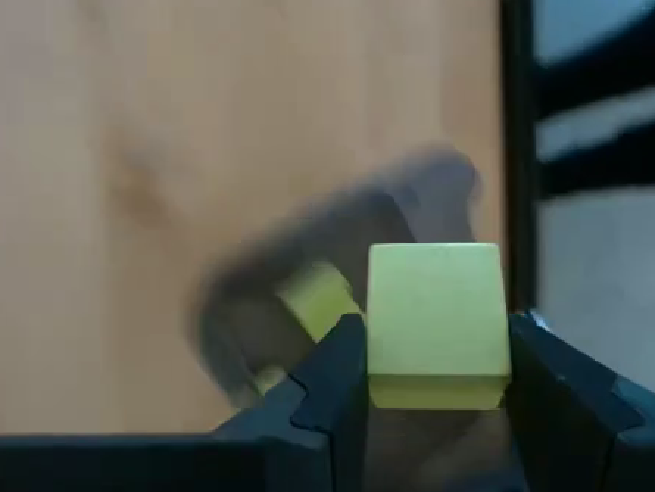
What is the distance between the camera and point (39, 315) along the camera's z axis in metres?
0.234

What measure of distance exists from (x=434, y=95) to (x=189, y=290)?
0.183m

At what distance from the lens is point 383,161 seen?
28.1 cm

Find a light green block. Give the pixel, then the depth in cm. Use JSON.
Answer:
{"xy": [437, 326], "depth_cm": 9.5}

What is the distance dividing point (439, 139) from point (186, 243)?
160mm

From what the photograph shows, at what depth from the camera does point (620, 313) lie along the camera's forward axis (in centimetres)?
137.7

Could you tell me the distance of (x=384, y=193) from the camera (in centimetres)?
28.3

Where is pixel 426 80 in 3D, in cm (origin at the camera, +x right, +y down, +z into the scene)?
(6.0, -10.1, 28.7)

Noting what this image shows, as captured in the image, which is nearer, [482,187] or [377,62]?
[377,62]

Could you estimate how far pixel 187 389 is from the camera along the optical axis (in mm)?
257

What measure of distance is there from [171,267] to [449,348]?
0.188m

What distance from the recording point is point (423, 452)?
0.303 m

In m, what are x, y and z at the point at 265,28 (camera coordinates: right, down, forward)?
(-0.031, -0.113, 0.255)

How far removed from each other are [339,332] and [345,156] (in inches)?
7.60

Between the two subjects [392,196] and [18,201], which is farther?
[392,196]

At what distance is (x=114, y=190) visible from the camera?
240 millimetres

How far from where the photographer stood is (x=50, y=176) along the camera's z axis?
232mm

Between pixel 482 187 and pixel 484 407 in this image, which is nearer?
pixel 484 407
